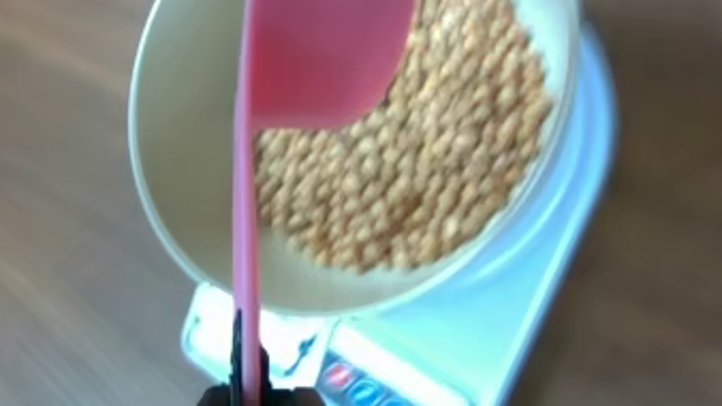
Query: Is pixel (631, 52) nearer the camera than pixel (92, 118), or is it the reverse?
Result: Pixel (631, 52).
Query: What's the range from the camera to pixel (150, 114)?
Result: 10.7 inches.
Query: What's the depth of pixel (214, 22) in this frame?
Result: 11.2 inches.
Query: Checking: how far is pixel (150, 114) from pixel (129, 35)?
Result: 7.1 inches.
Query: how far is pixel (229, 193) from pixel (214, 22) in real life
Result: 2.9 inches.
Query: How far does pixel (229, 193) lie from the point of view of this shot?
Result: 11.4 inches.
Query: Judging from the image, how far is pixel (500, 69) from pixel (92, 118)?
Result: 11.1 inches.
